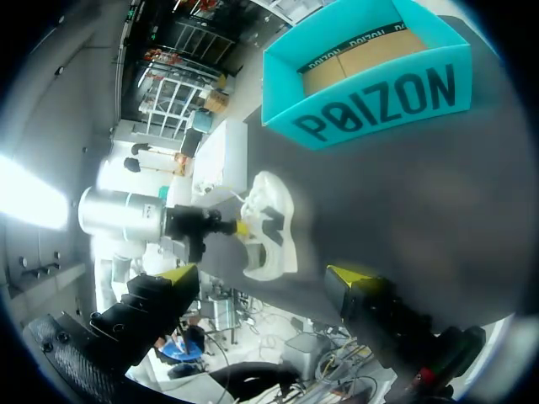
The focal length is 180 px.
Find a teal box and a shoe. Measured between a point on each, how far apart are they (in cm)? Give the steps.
Teal box: at (312, 125), depth ≈ 30.0 cm
Shoe: at (268, 205), depth ≈ 43.4 cm
Difference in the image plane ≈ 17.0 cm
Depth difference = 43.4 - 30.0 = 13.4 cm
Distance = sqrt(difference in the image plane^2 + depth difference^2) = sqrt(17.0^2 + 13.4^2) = 21.6 cm
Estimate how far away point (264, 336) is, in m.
1.53
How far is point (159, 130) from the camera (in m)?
4.14
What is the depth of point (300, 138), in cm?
35.5
